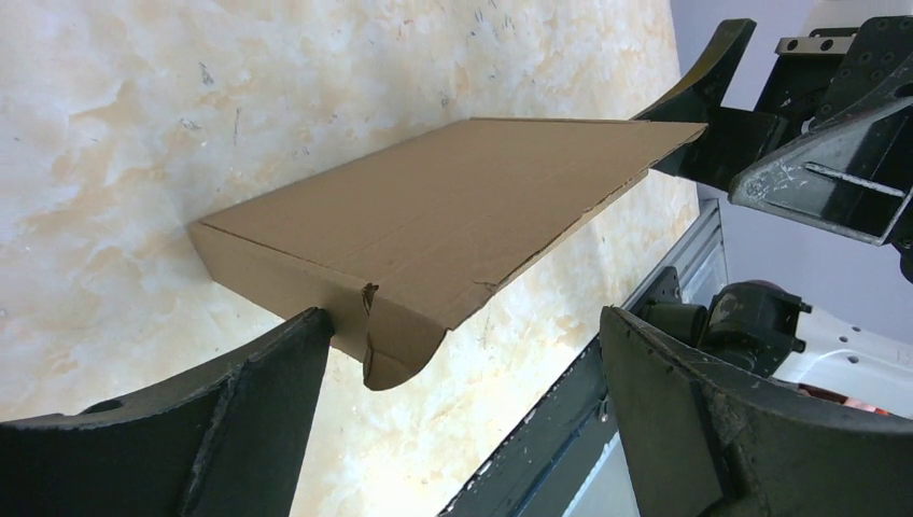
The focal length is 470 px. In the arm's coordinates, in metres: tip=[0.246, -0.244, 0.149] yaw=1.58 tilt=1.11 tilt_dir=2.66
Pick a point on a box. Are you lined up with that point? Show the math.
Box: pixel (388, 241)
Going straight down, the gripper lands at: (287, 302)
Gap right in the image ≈ -0.014 m (as if seen from straight overhead; perspective puts the point's pixel right of the landing spot)
Gap up in the image ≈ 0.025 m
Image right, in the arm's axes = (cos(yaw), sin(yaw)) = (cos(1.58), sin(1.58)) = (-0.009, 1.000)
Image up, in the arm's axes = (-sin(yaw), cos(yaw)) = (-1.000, -0.009)
Move = gap right * image right + gap up * image up = -0.014 * (-0.009, 1.000) + 0.025 * (-1.000, -0.009) = (-0.025, -0.014) m
New position = tip + move = (0.246, -0.244) + (-0.025, -0.014) = (0.221, -0.258) m
Length of the move = sqrt((-0.025)^2 + (-0.014)^2) = 0.029 m
Lined up (within 0.02 m)? 0.029 >= 0.02, so no
